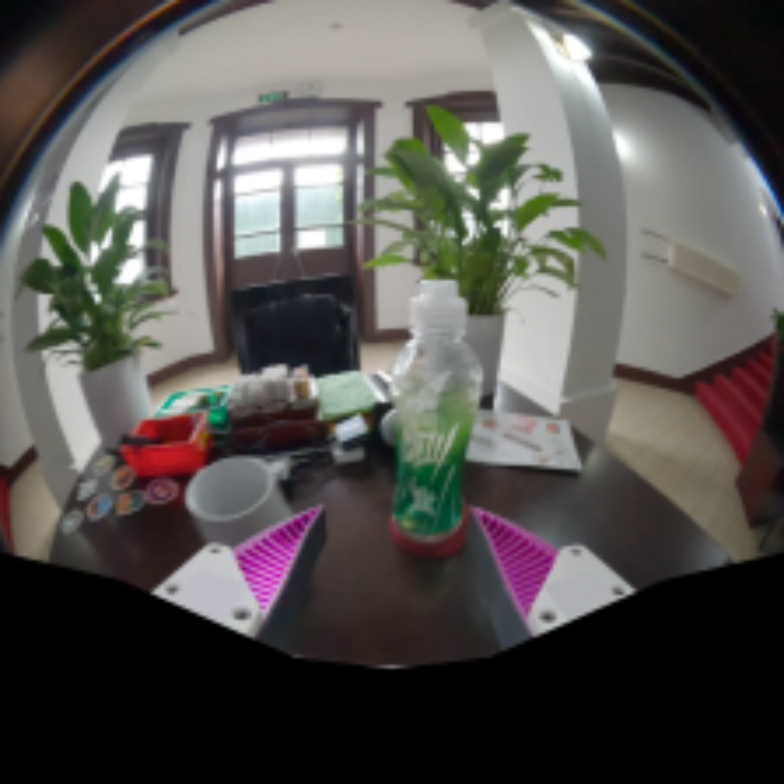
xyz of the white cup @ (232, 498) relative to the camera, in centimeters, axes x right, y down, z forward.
(-15.8, 10.6, 25.6)
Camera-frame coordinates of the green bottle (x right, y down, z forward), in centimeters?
(2.7, -0.7, 19.8)
